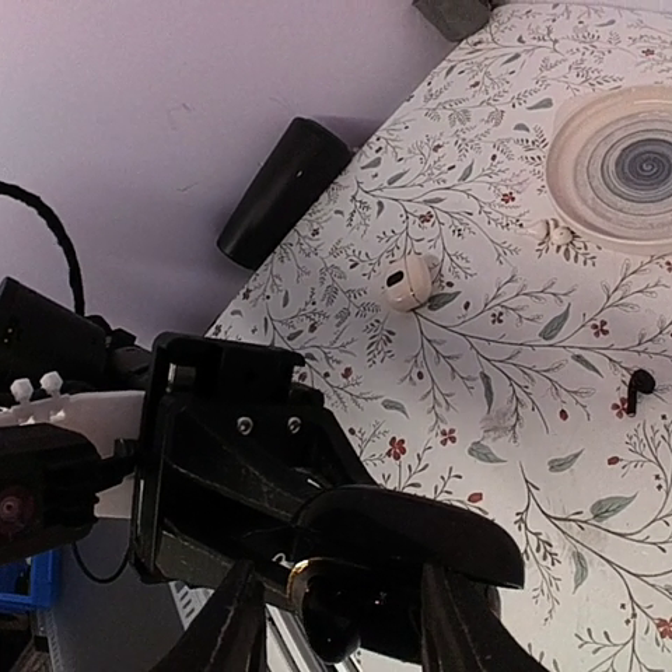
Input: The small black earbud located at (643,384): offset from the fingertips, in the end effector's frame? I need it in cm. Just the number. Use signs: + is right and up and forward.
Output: (19.9, -5.6, 16.3)
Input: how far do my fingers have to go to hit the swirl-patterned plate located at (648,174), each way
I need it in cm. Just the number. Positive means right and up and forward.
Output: (25.6, 7.0, 27.9)
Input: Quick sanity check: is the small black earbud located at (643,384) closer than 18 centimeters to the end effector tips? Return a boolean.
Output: False
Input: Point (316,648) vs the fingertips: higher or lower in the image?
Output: Lower
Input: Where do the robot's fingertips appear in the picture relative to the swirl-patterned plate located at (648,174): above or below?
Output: Below
